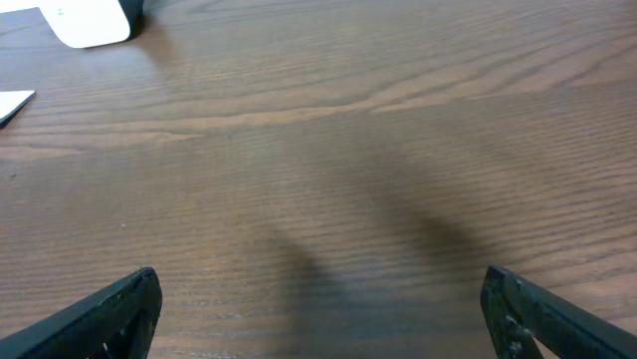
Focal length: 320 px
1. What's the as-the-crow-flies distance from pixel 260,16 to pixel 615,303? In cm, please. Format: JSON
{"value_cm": 41}
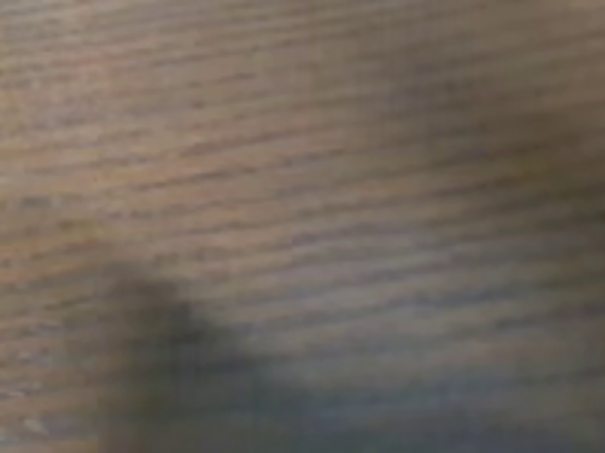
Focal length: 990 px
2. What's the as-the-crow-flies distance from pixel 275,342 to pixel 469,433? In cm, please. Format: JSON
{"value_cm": 3}
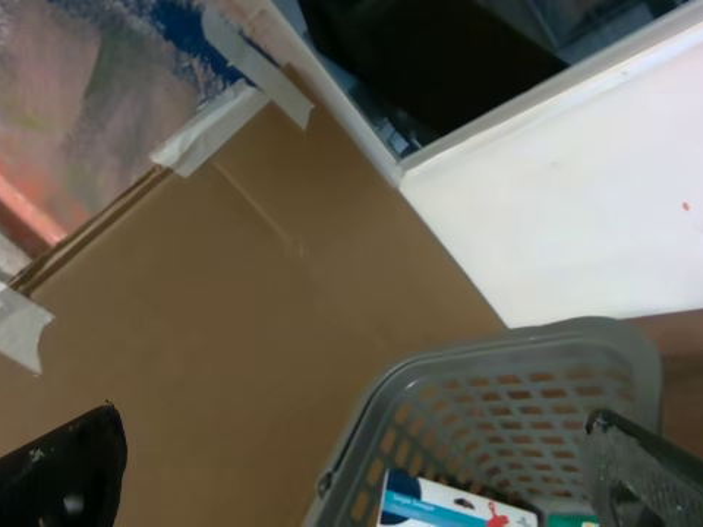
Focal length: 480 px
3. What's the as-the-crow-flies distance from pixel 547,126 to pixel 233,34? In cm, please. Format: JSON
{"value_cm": 41}
